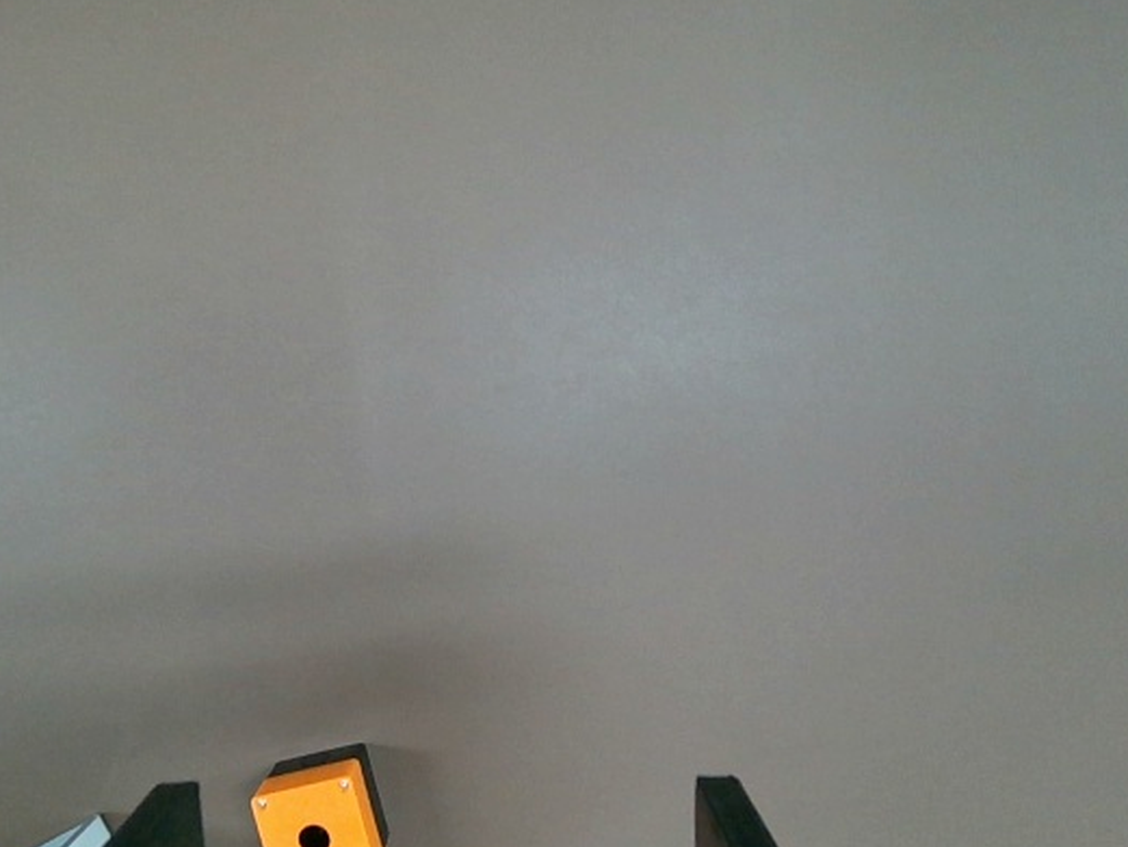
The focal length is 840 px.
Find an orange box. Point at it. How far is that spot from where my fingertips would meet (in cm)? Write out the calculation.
Where the fingertips would meet: at (450, 793), depth ≈ 16.4 cm
Orange box: at (319, 819), depth ≈ 57.3 cm
Ahead = object depth - fingertip depth = 57.3 - 16.4 = 40.9 cm
Right of the fingertips ≈ -11.7 cm
Down from the fingertips ≈ 16.8 cm
Straight-line distance = sqrt(ahead^2 + right^2 + down^2) = sqrt(40.9^2 + (-11.7)^2 + 16.8^2) = 45.7 cm
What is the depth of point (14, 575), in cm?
62.7
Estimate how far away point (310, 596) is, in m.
0.625
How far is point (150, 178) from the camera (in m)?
0.600
